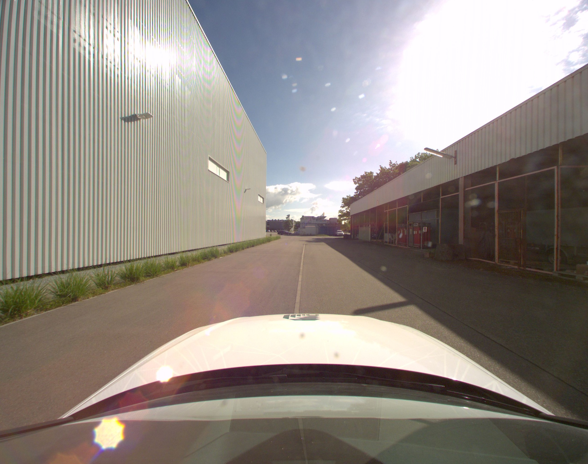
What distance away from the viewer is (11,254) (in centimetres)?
520

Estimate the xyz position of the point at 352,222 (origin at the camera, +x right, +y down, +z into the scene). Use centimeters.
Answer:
(907, -138, 3659)

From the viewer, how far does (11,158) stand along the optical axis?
520 centimetres

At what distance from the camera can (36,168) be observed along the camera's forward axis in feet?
18.7

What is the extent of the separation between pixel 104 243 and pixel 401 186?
17796 millimetres

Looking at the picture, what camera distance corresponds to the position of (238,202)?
74.2 feet

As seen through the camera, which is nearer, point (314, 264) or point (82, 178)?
point (82, 178)

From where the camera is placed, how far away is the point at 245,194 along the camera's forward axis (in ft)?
82.0

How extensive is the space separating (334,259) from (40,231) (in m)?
10.4

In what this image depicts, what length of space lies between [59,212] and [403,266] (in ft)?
37.8

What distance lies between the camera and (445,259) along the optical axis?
10.0 meters

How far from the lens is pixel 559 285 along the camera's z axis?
213 inches

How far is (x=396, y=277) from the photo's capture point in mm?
6841

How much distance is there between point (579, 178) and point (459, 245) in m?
11.6

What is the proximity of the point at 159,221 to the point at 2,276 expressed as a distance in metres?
5.56

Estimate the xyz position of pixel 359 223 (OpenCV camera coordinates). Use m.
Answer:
(8.93, -1.05, 31.79)

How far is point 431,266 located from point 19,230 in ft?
41.2

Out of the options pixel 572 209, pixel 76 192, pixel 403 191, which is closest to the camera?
pixel 76 192

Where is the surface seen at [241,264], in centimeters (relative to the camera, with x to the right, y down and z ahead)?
(-241, 145, 944)

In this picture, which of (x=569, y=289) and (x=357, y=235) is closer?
(x=569, y=289)

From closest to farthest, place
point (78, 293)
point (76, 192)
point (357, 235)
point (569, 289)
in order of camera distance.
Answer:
point (78, 293) → point (569, 289) → point (76, 192) → point (357, 235)

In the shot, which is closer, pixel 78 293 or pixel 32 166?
pixel 78 293

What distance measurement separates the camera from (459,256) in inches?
391
